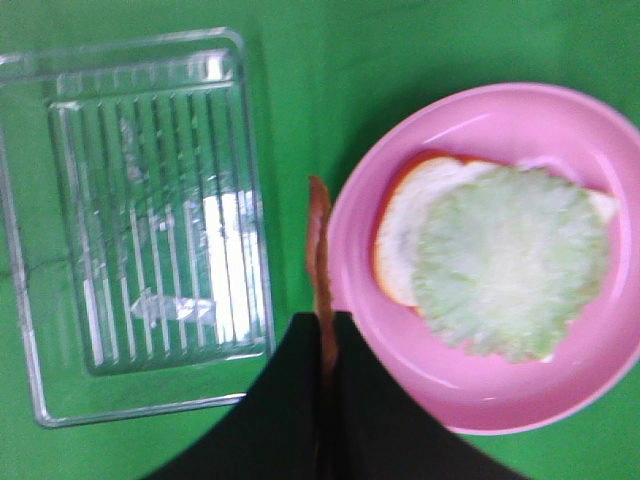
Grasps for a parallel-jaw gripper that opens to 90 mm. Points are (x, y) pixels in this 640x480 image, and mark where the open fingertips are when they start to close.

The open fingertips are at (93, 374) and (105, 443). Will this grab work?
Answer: Yes

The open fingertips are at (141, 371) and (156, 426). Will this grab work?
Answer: Yes

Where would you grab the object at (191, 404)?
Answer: [[121, 371], [131, 421]]

